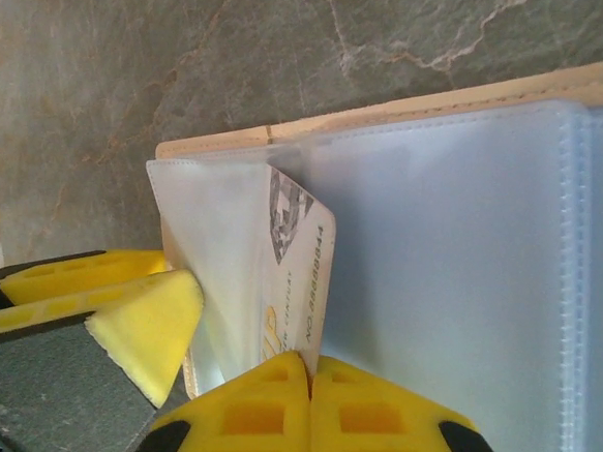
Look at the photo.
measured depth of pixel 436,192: 3.2 inches
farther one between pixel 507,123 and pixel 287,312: Pixel 287,312
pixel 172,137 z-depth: 6.5 inches
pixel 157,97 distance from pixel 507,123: 5.6 inches
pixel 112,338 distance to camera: 4.4 inches
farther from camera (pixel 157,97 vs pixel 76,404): Pixel 157,97
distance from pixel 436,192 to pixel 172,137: 4.6 inches
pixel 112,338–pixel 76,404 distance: 0.8 inches
